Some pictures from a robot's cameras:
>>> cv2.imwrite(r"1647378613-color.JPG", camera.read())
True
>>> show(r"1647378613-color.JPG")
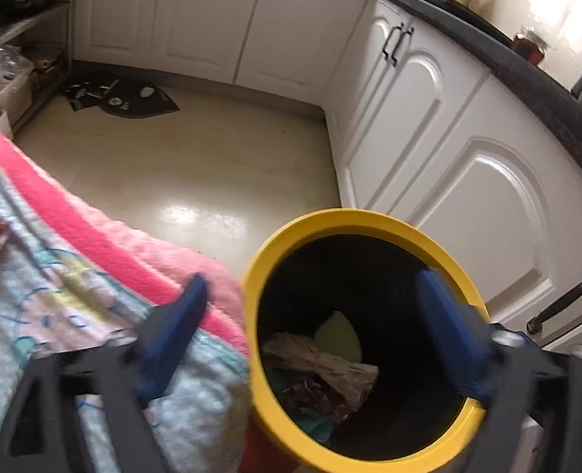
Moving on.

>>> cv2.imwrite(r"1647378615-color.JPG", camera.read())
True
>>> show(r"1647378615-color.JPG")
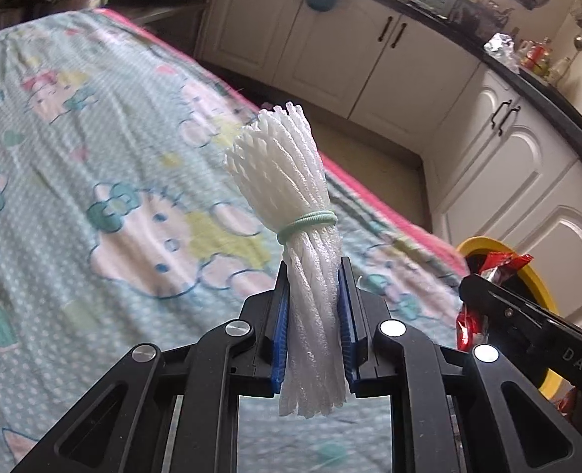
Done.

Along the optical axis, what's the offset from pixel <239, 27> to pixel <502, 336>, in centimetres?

-101.3

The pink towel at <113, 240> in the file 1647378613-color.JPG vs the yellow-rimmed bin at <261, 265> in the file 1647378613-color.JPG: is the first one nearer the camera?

Yes.

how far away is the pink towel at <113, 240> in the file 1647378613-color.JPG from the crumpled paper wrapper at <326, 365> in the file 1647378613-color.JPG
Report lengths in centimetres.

30.8

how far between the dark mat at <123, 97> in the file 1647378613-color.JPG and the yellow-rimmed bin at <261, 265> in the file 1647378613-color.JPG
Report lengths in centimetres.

122.8

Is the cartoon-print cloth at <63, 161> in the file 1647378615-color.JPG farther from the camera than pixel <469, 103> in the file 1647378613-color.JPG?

No.

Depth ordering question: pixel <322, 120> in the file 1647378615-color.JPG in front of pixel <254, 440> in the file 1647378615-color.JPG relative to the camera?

No.

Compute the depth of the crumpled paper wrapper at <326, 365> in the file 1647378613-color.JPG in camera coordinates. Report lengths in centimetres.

37.9

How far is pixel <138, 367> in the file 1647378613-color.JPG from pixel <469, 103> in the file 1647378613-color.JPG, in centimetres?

55.1

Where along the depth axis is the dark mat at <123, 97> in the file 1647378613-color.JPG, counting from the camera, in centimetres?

106.3

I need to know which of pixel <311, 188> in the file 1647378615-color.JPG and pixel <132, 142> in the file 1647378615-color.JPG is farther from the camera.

pixel <132, 142> in the file 1647378615-color.JPG

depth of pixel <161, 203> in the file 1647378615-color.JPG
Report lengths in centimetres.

20.0

